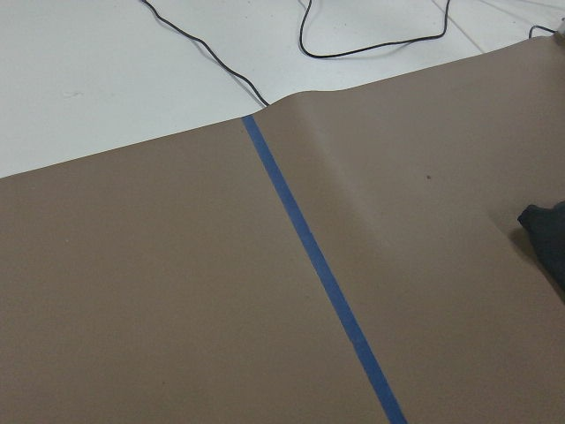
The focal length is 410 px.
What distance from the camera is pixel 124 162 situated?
0.336 m

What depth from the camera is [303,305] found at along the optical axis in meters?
0.283

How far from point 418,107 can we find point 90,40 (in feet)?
1.484

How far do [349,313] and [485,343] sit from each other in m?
0.093

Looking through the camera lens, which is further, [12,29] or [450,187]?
[12,29]

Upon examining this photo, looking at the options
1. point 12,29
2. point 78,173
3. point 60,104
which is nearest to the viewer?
point 78,173

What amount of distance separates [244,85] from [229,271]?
32.5cm

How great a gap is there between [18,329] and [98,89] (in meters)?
0.349

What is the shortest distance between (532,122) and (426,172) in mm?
131

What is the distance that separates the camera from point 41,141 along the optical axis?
1.536 ft

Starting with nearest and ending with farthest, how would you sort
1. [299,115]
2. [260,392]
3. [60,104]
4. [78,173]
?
1. [260,392]
2. [78,173]
3. [299,115]
4. [60,104]

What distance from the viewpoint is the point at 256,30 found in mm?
599

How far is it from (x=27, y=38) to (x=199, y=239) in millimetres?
462

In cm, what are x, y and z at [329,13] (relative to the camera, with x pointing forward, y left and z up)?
(63.2, -7.2, 30.9)

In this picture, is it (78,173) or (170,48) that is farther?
(170,48)

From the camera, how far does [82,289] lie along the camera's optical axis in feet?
0.921

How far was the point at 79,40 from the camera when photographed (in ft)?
1.847

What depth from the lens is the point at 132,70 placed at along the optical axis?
0.540 meters

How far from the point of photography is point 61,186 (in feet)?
1.052

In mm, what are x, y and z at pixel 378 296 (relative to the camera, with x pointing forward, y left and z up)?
(290, -67, -58)

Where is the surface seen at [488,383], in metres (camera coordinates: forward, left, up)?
(0.263, -0.132, -0.109)

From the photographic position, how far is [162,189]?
0.325 metres

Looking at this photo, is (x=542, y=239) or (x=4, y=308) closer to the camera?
(x=4, y=308)
